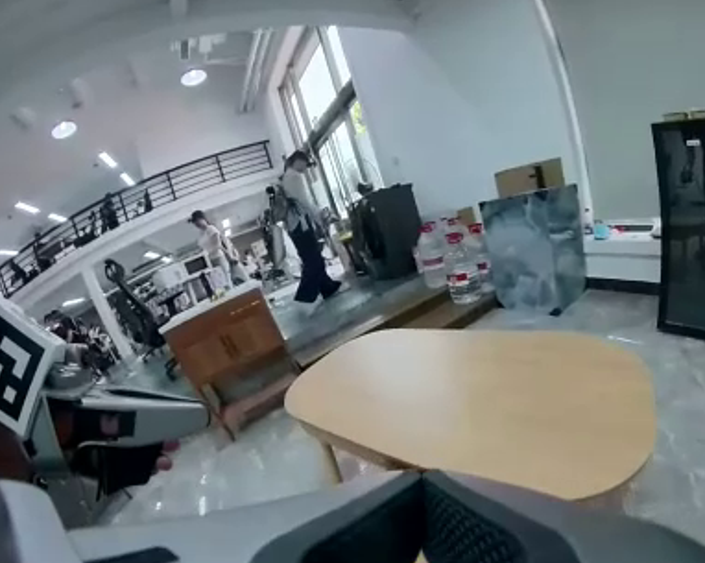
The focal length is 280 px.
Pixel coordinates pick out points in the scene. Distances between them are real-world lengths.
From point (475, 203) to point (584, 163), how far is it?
1.053m

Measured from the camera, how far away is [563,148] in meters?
1.592

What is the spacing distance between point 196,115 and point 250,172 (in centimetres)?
206.1

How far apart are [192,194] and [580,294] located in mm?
7972

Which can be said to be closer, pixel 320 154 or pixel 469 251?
pixel 469 251

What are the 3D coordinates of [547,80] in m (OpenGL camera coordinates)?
(1.256, 1.512, -1.523)

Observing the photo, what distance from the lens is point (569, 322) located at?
4.587ft

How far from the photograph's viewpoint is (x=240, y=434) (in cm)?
162.5

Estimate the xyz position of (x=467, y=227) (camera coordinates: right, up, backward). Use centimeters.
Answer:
(91.5, 46.1, -216.5)

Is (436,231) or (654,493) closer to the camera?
(654,493)

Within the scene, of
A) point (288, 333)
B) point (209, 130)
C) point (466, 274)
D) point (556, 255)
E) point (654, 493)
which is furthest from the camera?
point (209, 130)

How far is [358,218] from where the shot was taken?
9.479 feet

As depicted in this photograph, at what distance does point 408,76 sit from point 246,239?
19.445 feet

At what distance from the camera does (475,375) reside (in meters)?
0.610

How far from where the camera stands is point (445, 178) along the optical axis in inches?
107.84

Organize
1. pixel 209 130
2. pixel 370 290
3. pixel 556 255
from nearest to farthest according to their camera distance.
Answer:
pixel 556 255, pixel 370 290, pixel 209 130

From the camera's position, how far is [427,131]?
8.987 ft

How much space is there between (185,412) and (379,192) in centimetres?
264.8

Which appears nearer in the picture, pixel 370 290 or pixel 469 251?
pixel 469 251

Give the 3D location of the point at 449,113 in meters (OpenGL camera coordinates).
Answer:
(0.823, 1.611, -2.406)

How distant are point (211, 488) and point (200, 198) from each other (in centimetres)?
716.4

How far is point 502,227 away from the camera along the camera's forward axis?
5.635 ft

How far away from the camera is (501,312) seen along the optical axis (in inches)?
73.62
